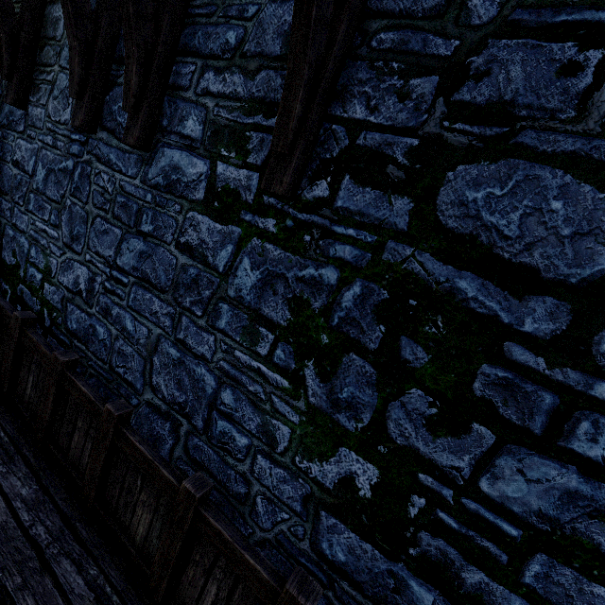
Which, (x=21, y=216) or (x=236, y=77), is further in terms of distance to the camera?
(x=21, y=216)

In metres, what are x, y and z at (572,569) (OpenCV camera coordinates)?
(1.31, 1.30, 1.47)

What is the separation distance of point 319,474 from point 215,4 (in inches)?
148

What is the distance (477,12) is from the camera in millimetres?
1646

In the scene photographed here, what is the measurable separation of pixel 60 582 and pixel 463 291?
11.4 feet

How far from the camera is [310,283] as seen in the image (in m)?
2.11

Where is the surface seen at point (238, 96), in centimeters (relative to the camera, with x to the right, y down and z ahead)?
(-50, -162, 239)

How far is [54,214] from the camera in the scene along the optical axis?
3666 mm

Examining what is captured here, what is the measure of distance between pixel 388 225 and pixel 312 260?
0.55 meters

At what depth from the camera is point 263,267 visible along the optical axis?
7.50 feet

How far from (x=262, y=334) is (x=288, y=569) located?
1710 mm

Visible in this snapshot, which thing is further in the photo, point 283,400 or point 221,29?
point 221,29

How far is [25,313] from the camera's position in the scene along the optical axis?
11.2 feet

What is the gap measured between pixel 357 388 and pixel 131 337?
2.31 metres

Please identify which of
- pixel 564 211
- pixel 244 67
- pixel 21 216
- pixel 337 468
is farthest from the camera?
pixel 21 216

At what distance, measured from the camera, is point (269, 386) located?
2262 millimetres

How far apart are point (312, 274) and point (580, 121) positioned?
1575mm

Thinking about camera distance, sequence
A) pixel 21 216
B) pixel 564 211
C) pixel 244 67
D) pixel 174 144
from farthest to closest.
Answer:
1. pixel 21 216
2. pixel 174 144
3. pixel 244 67
4. pixel 564 211

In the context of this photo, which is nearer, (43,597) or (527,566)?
(527,566)

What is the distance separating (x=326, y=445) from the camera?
205 centimetres

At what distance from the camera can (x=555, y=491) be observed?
59.1 inches

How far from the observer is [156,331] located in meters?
2.83

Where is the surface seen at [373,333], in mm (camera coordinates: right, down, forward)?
(450, 194, 1907)
